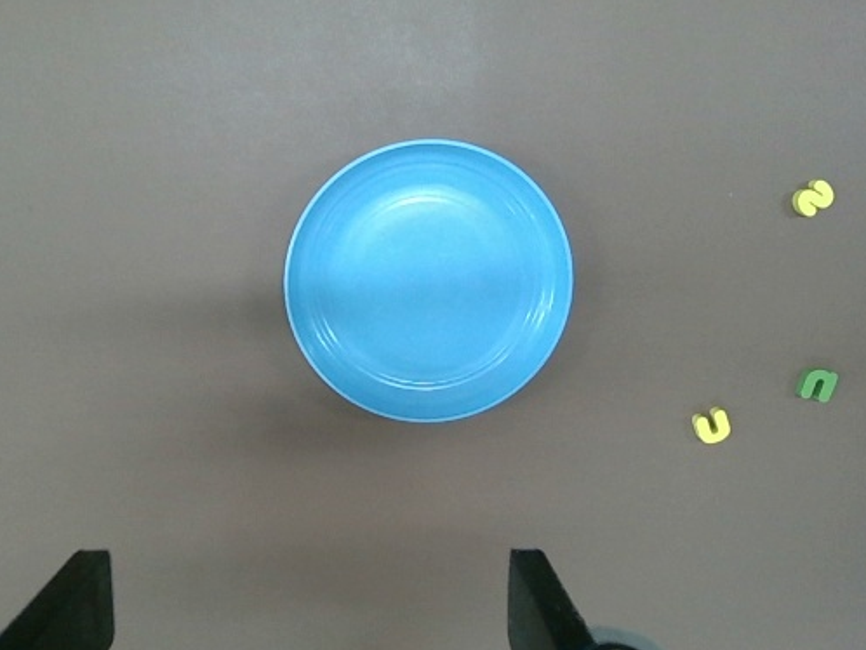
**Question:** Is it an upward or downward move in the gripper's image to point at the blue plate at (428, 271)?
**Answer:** up

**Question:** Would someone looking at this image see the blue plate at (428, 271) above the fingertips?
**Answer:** yes

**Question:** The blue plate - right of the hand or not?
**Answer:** yes

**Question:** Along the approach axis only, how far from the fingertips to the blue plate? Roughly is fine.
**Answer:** around 320 millimetres

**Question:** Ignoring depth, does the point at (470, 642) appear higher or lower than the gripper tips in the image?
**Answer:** lower

